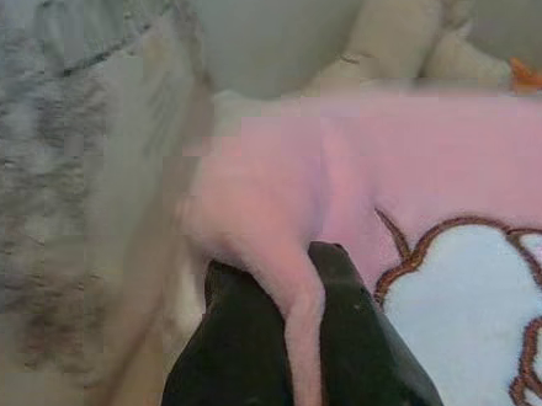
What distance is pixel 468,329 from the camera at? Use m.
Around 0.100 meters
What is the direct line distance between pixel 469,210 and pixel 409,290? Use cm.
Around 3.0 centimeters
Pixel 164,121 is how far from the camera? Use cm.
Around 72.7 centimeters
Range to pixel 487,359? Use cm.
Around 9.2 centimeters
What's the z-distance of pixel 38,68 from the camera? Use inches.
Around 14.4 inches
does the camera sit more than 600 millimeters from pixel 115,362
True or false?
False
